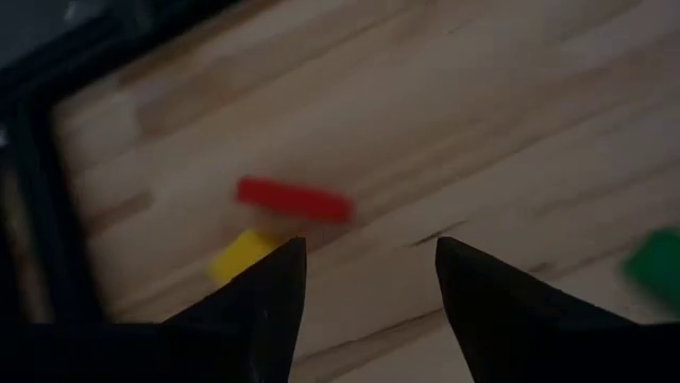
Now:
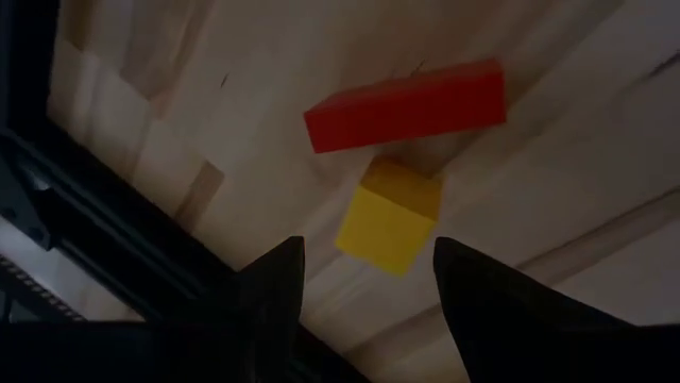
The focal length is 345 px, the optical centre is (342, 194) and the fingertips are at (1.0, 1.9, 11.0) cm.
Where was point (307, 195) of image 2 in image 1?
[205, 242]
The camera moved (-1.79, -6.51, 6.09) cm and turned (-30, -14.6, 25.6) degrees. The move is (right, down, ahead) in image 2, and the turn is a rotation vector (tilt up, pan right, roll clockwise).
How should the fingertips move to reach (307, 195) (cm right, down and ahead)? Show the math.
Same point in image 1: (205, 242)
Lens distortion: small
Corrected for the turn = (205, 242) rotated by (30, 14.6, -25.6) degrees = (288, 98)
Disparity in y = 98 - 195 = -97 px
Pixels from centre = 98 - 194 = -96 px
Depth = (focal length * move down - pixels from centre * move ahead) / disparity = (345 * (-6.51) - (-96) * 6.09) / (-97) = (-2245.95 - (-584.64)) / (-97) = -1661.31 / (-97) = 17.1 cm
Right of the camera = (x - centre x) * depth / focal length = (307 - 342) * 17.1 / 345 = -1.7 cm
Down from the camera = (y - centre y) * depth / focal length = (195 - 194) * 17.1 / 345 = 0.0 cm
Offset = (right, down, depth) - fingertips = (-1.7, 0.0, 17.1) - (1.0, 1.9, 11.0) = (-2.7, -1.9, 6.1) cm
Would the fingertips close on that exact spot? no
